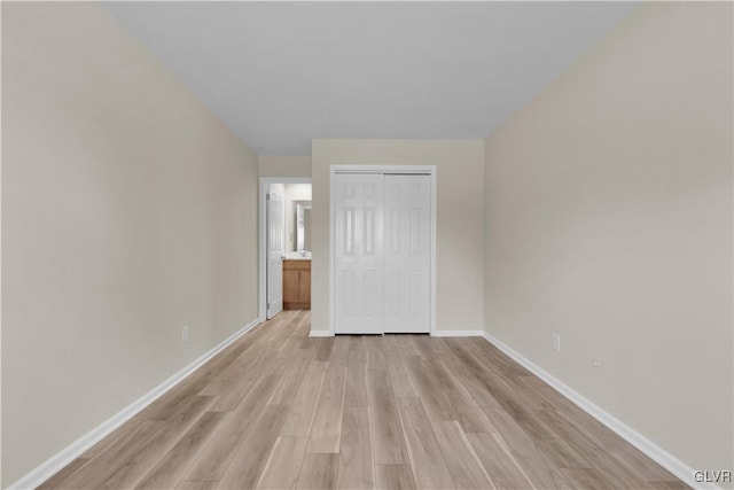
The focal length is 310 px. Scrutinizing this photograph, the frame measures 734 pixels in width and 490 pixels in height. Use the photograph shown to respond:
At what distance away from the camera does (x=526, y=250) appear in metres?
2.91

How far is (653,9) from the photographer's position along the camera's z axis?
1.66 meters

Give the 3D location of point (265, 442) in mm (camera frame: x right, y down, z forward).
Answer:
(-570, 1107, 1749)

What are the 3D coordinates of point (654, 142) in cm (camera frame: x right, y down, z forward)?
(153, -54, 166)

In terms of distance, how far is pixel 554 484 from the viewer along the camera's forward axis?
1447 mm

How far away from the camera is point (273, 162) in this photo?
461 centimetres

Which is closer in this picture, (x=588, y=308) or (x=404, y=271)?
(x=588, y=308)

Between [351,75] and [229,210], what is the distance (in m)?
2.06

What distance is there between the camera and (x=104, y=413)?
5.88ft

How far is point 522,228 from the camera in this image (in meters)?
3.00

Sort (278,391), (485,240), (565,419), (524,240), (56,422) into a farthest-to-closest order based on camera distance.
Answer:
(485,240) > (524,240) > (278,391) > (565,419) > (56,422)

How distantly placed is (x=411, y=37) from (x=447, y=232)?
2363 mm

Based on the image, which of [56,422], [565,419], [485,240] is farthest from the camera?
[485,240]

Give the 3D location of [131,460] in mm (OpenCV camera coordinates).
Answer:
(-1207, 1104, 1597)

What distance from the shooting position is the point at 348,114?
3.15 m

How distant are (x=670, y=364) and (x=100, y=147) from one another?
3251 millimetres

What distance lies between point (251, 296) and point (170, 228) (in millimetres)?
2050

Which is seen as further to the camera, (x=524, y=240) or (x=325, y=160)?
(x=325, y=160)

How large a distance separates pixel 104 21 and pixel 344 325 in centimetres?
337

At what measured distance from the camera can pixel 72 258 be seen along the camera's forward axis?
1.60 m

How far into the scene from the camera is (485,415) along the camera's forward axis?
2033mm

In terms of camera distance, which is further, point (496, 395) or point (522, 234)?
point (522, 234)

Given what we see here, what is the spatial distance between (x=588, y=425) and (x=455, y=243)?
90.6 inches
